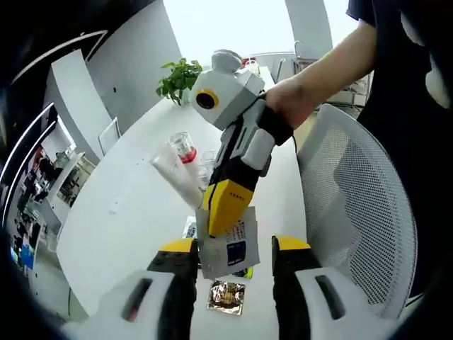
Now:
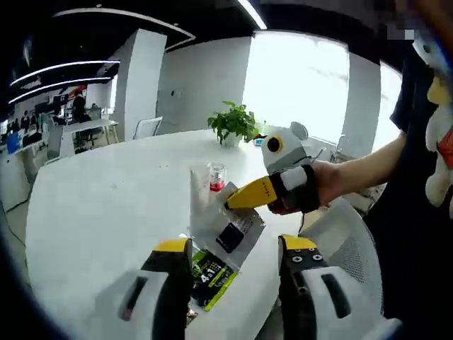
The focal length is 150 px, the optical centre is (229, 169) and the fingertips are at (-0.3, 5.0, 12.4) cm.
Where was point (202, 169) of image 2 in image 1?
[164, 152]
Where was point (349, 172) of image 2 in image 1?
[314, 81]
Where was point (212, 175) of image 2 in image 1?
[178, 148]
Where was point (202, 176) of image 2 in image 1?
[168, 158]
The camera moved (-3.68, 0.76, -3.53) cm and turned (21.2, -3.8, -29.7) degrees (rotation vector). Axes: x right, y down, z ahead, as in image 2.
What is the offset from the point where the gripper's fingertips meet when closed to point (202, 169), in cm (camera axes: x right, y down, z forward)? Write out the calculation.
In image 1: (164, 152)
Lens distortion: too large to triangulate
Depth ≈ 26.4 cm
Right of the camera = (x - centre x) · depth / focal length = (202 - 229) · 26.4 / 150 = -4.8 cm
Down from the camera = (y - centre y) · depth / focal length = (169 - 169) · 26.4 / 150 = 0.0 cm
From the fingertips = (right, down, depth) - fingertips = (-4.8, 0.0, 26.4) - (-0.3, 5.0, 12.4) = (-4.5, -5.0, 14.0) cm
Would the fingertips close on that exact spot? no
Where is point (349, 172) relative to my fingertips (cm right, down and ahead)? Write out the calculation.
In image 1: (314, 81)
Lens distortion: too large to triangulate
Depth ≈ 19.3 cm
Right of the camera ≈ 20.2 cm
Down from the camera ≈ 0.5 cm
From the fingertips = (right, down, depth) - fingertips = (20.2, 0.5, 19.3) - (-0.3, 5.0, 12.4) = (20.5, -4.5, 6.9) cm
Would the fingertips close on that exact spot? no
